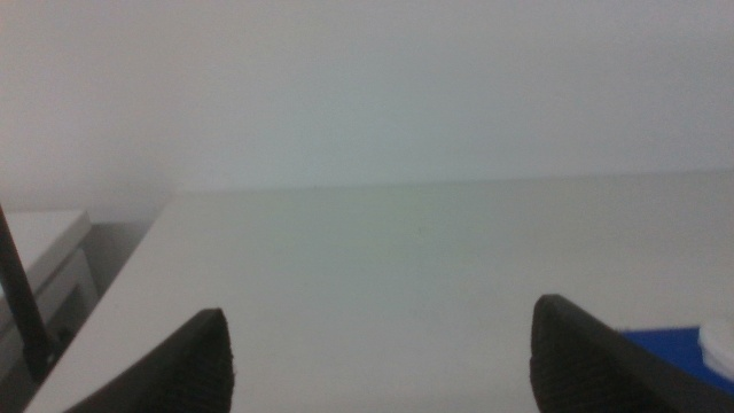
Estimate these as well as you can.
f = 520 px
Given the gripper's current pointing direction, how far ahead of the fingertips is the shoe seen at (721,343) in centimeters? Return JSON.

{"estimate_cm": 21.0}

